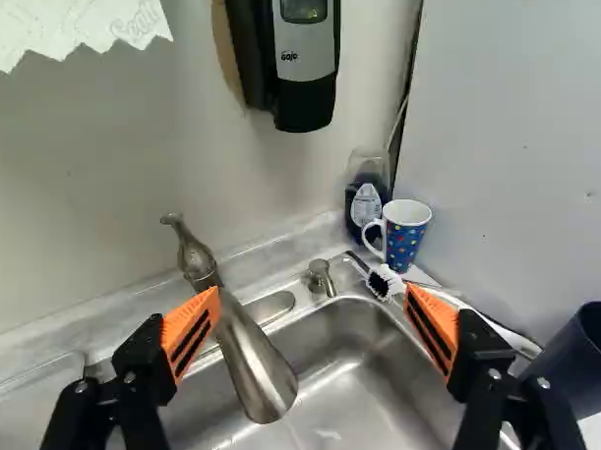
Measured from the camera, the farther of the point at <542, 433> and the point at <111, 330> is the point at <111, 330>.
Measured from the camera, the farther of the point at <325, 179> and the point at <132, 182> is the point at <325, 179>.
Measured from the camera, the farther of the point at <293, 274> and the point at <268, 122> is the point at <293, 274>.
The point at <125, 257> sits 0.403 m from the camera.
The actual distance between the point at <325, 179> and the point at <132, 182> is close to 0.336 m.
